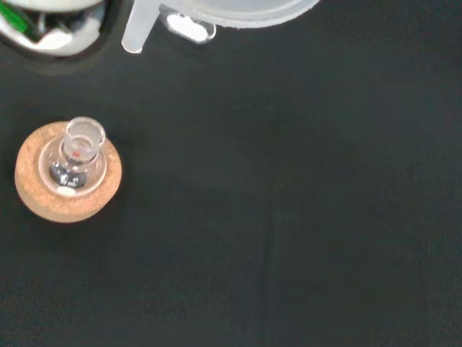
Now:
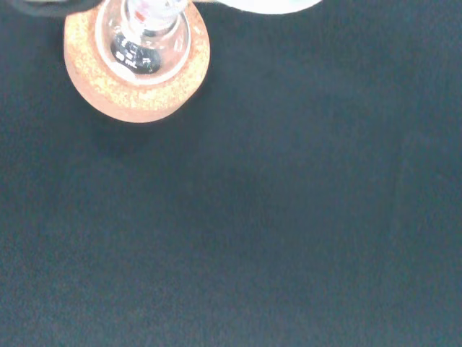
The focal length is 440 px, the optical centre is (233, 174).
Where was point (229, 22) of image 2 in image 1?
[137, 146]
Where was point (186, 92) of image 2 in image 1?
[105, 199]
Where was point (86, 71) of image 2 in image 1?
[32, 192]
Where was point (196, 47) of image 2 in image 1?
[111, 168]
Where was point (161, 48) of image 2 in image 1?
[86, 171]
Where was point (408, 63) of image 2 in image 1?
[271, 163]
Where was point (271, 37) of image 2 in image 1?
[168, 154]
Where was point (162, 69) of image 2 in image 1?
[87, 185]
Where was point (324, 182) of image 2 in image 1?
[215, 254]
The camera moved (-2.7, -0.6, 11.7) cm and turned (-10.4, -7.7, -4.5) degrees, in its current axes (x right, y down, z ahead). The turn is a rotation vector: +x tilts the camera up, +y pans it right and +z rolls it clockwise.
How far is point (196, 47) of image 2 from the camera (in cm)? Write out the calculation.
In image 1: (111, 168)
Lens distortion: small
Corrected for the turn = (111, 168) rotated by (10.4, 7.7, 4.5) degrees = (175, 81)
Disparity in y = 81 - 47 = 34 px
Pixels from centre = 81 - 174 = -93 px
Depth = (focal length * move down - pixels from centre * move ahead) / disparity = (440 * (-0.6) - (-93) * 11.7) / 34 = (-264 - (-1088.1)) / 34 = 824.1 / 34 = 24.2 cm
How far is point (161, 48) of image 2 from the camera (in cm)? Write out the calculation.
In image 1: (86, 171)
Lens distortion: small
Corrected for the turn = (86, 171) rotated by (10.4, 7.7, 4.5) degrees = (151, 82)
Disparity in y = 82 - 48 = 34 px
Pixels from centre = 82 - 174 = -92 px
Depth = (focal length * move down - pixels from centre * move ahead) / disparity = (440 * (-0.6) - (-92) * 11.7) / 34 = (-264 - (-1076.4)) / 34 = 812.4 / 34 = 23.9 cm
